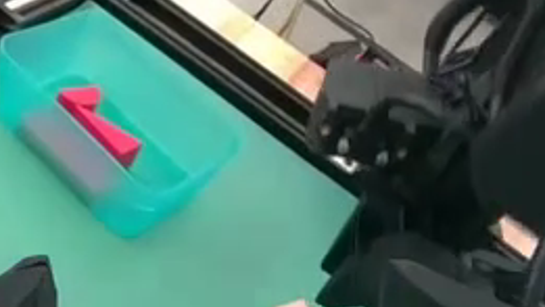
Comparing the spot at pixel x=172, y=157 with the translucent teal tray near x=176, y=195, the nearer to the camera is the translucent teal tray near x=176, y=195.
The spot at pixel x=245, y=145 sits 66.2 cm from the camera.
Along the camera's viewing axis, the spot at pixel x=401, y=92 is 32.8 cm out.
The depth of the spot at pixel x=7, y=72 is 50.3 cm.
